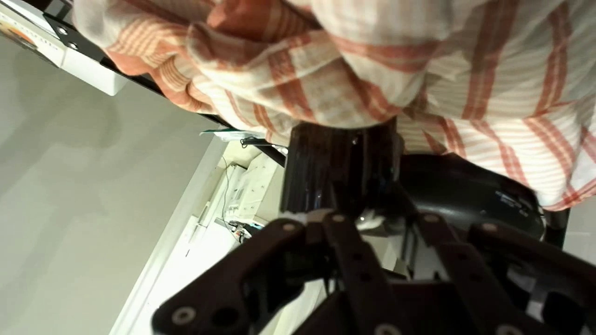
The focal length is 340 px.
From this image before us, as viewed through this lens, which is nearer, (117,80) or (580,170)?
(580,170)

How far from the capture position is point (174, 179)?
1.811 metres

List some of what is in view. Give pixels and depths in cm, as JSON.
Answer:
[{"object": "mug", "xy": [321, 158], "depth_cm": 17.3}]

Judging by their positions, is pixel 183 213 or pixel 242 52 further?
pixel 183 213

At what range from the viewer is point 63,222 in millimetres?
1600

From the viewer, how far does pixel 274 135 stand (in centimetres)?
27.9

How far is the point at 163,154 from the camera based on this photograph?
1.801 m

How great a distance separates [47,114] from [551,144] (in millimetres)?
2004

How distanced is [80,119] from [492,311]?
6.520 feet

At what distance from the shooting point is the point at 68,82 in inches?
66.62

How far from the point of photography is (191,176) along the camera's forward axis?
184.0 cm

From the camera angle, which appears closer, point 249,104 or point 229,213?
point 249,104

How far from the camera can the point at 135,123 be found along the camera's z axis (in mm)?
1767

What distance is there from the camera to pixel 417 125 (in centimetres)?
23.9

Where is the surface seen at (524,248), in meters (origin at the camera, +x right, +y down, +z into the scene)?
(0.071, 0.025, 0.108)

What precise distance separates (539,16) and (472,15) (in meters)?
0.022

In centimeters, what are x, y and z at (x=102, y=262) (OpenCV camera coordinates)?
(-95.2, 44.9, 164.6)

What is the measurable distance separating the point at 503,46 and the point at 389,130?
0.058m
